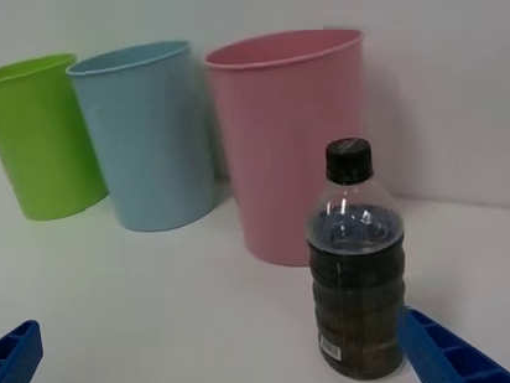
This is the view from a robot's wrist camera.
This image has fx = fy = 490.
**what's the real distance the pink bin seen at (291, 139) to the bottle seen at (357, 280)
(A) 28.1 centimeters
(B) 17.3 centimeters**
(B)

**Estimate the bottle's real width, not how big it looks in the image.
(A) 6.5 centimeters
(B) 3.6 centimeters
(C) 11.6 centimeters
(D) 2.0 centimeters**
(A)

